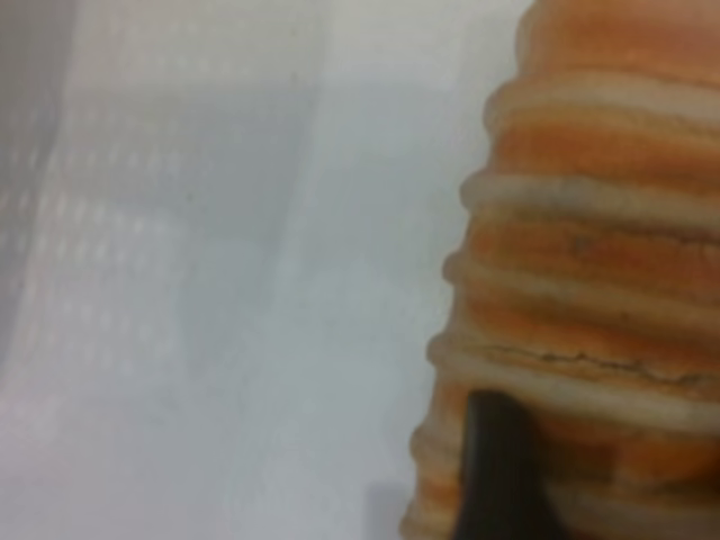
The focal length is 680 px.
The distance from the camera to point (x=705, y=431) is 10.3 centimetres.
The estimated depth of point (x=197, y=209) from the camera is 16.6 centimetres.
From the viewpoint, point (x=345, y=500) is farther than point (x=529, y=187) by approximately 4.2 centimetres.
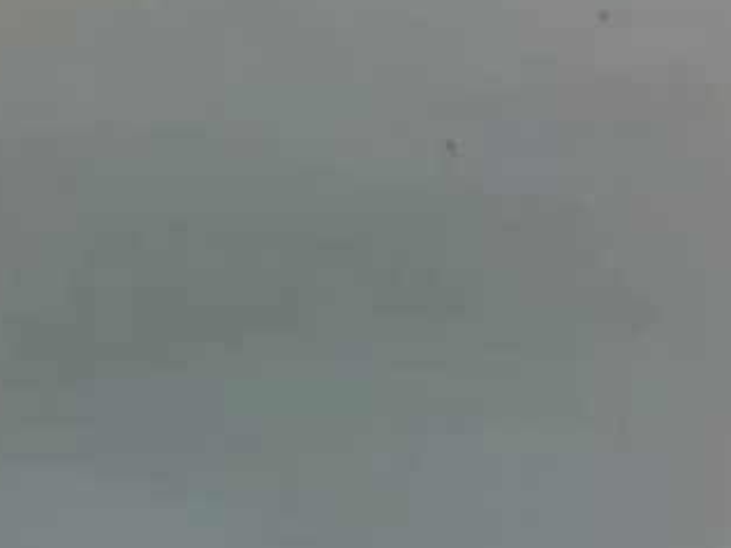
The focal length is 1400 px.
The distance from the camera to point (x=165, y=218) is 29.4 centimetres.
The estimated depth of point (x=549, y=31) from the camera is 31.6 centimetres.
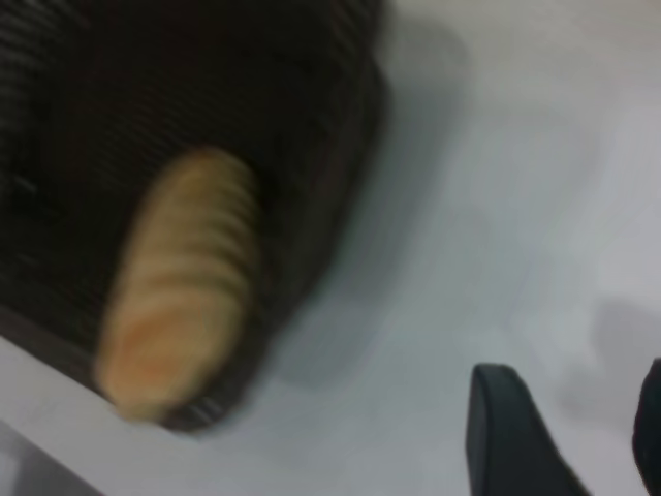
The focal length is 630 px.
The distance from the camera to point (x=162, y=289) is 22.0 centimetres.
The estimated depth of point (x=25, y=50) from the camera is 40.5 centimetres.
